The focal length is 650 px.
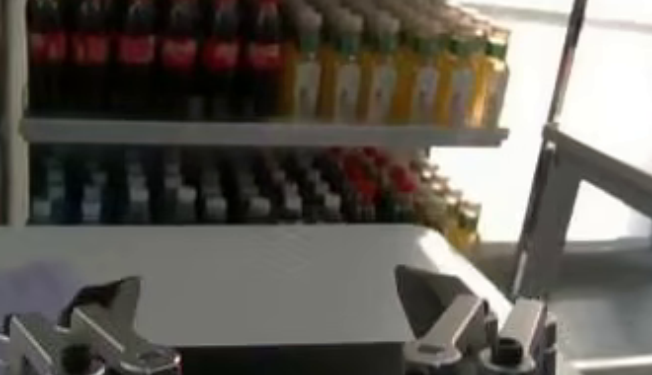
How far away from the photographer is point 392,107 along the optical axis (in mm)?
1138

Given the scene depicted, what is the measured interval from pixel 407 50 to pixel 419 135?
0.147m

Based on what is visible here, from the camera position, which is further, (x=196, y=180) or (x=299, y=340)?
(x=196, y=180)

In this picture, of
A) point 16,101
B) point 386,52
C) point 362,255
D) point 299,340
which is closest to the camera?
point 299,340

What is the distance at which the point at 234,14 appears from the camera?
1017 millimetres

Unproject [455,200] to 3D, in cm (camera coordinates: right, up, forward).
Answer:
(23.3, -2.1, 122.8)

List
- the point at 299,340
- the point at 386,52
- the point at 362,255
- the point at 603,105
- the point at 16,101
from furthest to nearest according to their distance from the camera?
the point at 603,105, the point at 386,52, the point at 16,101, the point at 362,255, the point at 299,340

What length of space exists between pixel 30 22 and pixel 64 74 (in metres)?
0.099

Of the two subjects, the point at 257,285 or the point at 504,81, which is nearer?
the point at 257,285

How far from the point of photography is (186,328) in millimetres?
447

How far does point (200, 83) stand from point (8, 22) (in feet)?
1.023

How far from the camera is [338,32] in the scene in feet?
3.501

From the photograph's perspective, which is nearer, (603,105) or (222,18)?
(222,18)

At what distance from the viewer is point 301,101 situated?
3.503ft

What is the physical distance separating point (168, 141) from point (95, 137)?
116mm

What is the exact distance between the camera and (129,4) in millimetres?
983

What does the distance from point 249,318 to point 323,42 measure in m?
0.712

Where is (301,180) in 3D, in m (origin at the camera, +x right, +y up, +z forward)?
(-0.051, 0.015, 1.257)

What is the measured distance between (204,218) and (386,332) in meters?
0.678

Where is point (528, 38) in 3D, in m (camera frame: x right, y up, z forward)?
(0.469, 0.351, 1.553)

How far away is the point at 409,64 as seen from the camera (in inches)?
43.57

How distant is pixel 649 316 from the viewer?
2103 mm

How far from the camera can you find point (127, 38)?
0.968 meters
